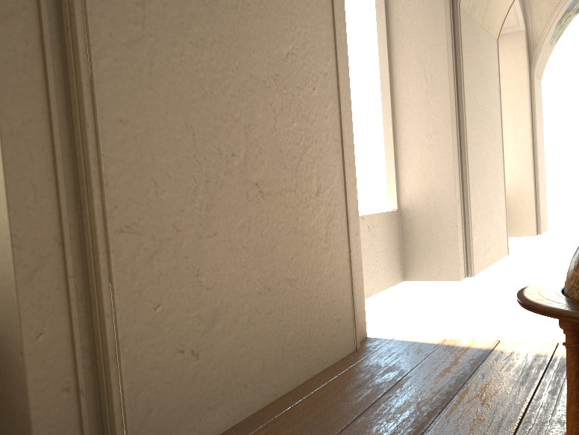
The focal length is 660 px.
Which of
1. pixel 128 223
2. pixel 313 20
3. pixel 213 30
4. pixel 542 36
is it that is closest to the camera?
pixel 128 223

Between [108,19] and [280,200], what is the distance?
1926 millimetres

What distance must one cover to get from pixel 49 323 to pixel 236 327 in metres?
1.46

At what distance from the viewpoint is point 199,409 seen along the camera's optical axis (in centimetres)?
396

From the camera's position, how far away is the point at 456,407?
13.9 feet

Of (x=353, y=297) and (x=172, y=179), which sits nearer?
(x=172, y=179)

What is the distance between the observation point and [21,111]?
3.09 metres

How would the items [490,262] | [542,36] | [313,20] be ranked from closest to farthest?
[313,20] < [490,262] < [542,36]

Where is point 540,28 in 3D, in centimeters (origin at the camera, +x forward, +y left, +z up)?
(1665, -633, 477)

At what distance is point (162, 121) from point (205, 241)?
2.55 ft

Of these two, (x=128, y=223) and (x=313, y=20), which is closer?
(x=128, y=223)

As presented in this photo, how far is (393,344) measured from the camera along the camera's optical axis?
20.3 ft

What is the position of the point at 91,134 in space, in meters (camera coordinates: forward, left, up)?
(3.33, 0.98, 0.41)

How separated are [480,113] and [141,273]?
8.95 metres

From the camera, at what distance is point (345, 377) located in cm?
517

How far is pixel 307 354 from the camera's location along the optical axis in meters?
5.23

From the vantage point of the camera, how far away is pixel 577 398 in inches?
91.1

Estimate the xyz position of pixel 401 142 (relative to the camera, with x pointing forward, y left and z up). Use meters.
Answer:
(10.26, -1.74, 1.16)

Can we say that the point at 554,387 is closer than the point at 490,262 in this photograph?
Yes

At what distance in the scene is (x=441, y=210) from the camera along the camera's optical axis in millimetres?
10024

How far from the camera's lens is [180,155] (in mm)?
3944

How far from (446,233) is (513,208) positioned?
7881 mm

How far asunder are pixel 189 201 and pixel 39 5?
133cm
